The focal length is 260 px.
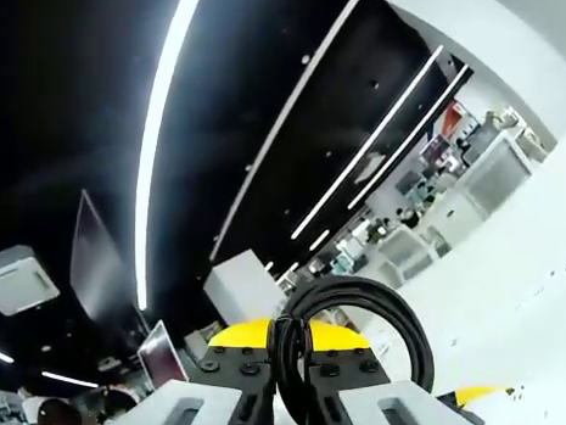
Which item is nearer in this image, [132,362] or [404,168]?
[132,362]

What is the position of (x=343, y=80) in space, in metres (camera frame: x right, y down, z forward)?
(0.778, -1.700, 2.957)

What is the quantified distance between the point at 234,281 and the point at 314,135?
3.029m

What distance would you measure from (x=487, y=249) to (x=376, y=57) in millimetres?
3309

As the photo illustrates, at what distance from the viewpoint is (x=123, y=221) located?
2.509 metres

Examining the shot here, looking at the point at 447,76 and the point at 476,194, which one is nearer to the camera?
the point at 476,194

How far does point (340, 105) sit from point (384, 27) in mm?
1297

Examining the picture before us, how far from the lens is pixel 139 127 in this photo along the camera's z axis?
1.903m

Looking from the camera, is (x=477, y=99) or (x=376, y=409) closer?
(x=376, y=409)

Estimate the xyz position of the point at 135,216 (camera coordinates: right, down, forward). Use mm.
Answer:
(-1507, 39, 2334)

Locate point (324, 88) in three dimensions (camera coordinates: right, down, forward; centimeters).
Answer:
(50.8, -154.5, 291.6)

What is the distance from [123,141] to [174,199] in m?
1.078

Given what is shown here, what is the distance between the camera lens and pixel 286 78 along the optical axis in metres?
2.443

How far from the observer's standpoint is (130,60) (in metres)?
1.437

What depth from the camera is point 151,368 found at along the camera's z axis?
2.396 ft

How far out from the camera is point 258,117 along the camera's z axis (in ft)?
8.821

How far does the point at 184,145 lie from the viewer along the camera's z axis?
2.400 meters

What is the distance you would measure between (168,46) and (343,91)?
2475 mm

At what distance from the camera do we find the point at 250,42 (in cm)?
188.7

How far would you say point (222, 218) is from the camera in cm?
371.4

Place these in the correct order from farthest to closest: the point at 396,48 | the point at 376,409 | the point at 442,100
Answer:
the point at 442,100, the point at 396,48, the point at 376,409

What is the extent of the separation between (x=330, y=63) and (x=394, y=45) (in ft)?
3.912

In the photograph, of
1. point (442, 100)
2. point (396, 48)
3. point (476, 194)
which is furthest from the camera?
point (442, 100)
